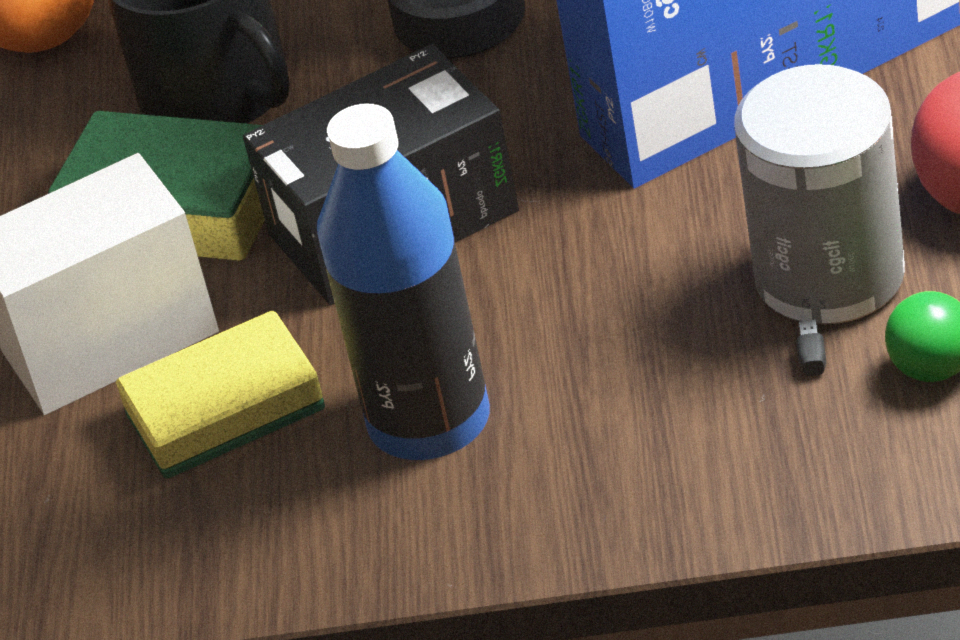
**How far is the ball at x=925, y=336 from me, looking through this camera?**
5.0 ft

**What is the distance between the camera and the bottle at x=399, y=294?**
4.9 ft

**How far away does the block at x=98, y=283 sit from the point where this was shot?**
5.3 ft

